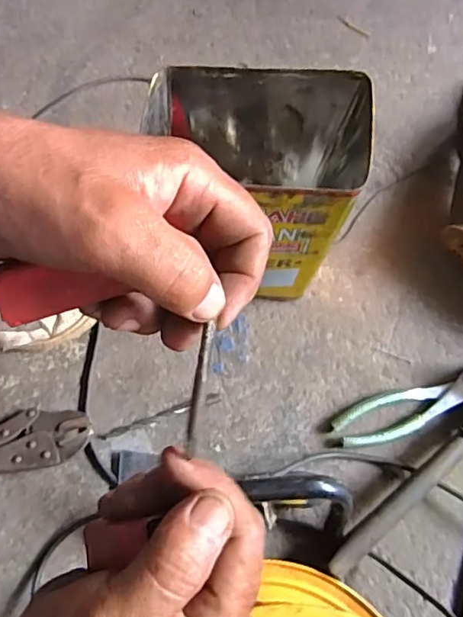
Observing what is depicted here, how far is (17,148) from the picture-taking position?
0.181 meters

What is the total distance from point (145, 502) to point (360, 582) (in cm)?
42.0

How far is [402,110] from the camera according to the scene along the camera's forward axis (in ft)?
2.327

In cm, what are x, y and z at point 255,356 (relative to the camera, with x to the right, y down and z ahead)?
(2.3, 4.9, 62.1)

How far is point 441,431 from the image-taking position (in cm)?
61.3

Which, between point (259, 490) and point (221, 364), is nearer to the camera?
point (259, 490)

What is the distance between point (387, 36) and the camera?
2.417 feet

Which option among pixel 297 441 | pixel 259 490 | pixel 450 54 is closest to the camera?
pixel 259 490

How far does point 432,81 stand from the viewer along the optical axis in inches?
28.45

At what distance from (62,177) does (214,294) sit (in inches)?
2.77

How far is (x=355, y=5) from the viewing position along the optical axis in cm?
73.7

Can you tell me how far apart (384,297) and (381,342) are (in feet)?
0.174

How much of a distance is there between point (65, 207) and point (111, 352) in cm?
45.4

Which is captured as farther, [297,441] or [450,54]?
[450,54]

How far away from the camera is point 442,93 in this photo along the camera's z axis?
0.720 metres

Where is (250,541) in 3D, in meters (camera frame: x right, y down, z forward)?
(0.006, 0.090, 0.227)

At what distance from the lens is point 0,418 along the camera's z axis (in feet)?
1.924

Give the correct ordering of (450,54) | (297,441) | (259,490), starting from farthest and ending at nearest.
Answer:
(450,54) > (297,441) > (259,490)

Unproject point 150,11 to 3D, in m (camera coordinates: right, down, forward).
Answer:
(-0.110, -0.400, 0.699)

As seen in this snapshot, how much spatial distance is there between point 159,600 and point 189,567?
0.048 feet

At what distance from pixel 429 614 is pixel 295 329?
0.305 m

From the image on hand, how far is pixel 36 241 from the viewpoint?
0.587 feet
